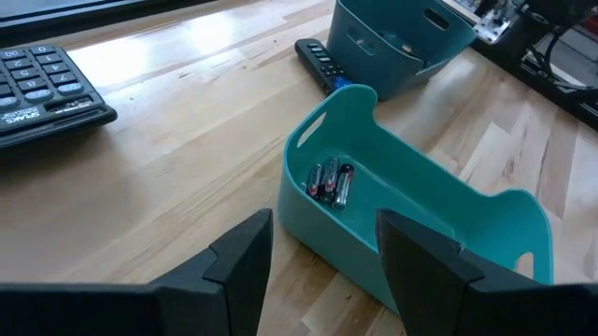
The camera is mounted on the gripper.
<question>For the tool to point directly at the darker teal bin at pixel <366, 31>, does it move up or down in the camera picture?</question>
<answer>up</answer>
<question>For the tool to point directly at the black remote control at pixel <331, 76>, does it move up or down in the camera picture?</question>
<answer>up</answer>
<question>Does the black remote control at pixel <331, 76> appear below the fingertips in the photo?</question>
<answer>no</answer>
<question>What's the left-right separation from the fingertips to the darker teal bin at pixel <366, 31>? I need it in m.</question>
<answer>right: 0.065</answer>
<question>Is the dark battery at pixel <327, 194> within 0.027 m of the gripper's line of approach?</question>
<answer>no</answer>
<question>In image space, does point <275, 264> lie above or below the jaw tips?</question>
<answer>below</answer>
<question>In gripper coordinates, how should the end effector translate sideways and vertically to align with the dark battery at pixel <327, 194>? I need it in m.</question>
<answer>right: 0.014; down: 0.062</answer>
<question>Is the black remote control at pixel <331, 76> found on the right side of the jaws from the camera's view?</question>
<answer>yes</answer>
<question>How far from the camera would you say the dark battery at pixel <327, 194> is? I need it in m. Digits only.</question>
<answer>0.283</answer>
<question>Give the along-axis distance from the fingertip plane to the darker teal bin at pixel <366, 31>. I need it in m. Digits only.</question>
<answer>0.290</answer>
